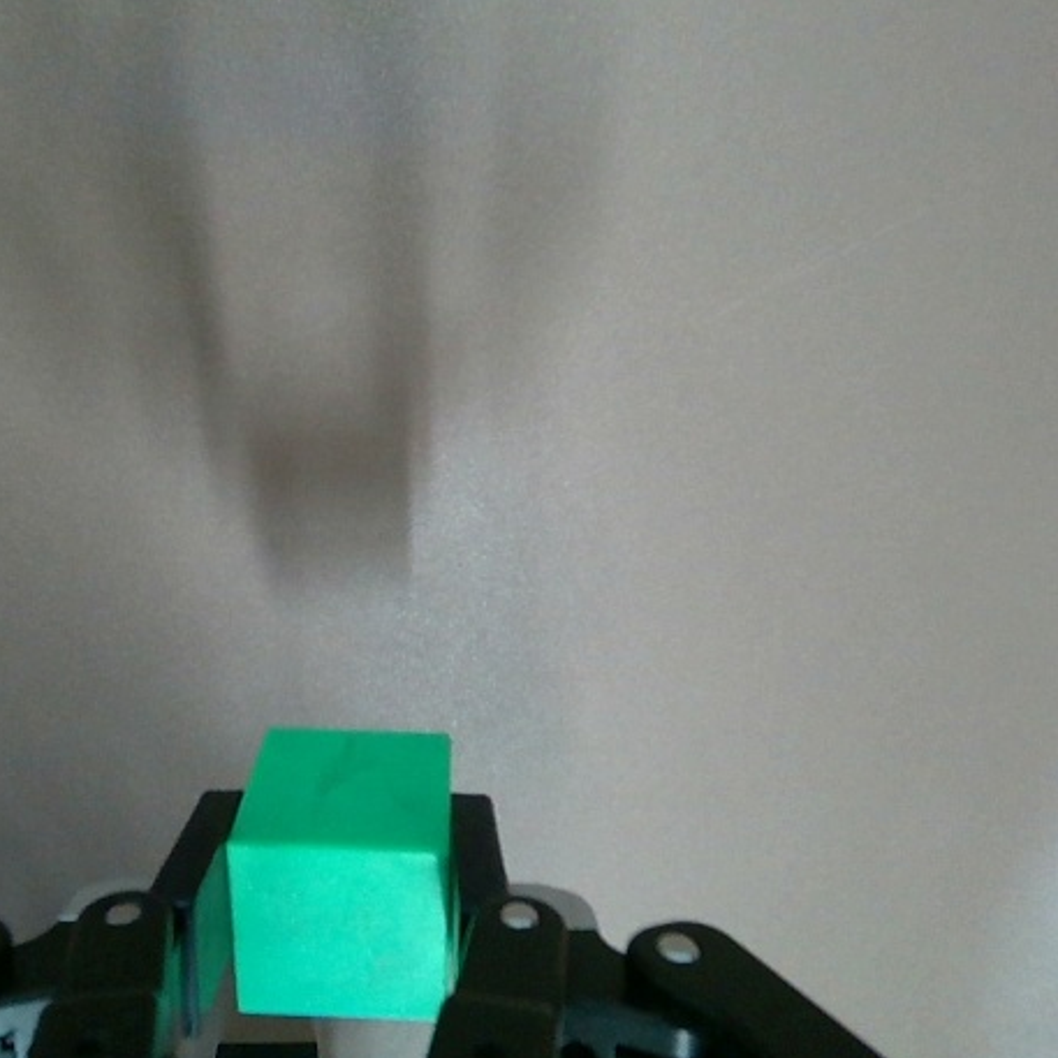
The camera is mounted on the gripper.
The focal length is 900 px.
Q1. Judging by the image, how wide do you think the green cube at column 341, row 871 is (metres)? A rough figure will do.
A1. 0.03 m

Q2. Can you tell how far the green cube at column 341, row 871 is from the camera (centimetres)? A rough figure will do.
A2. 13 cm

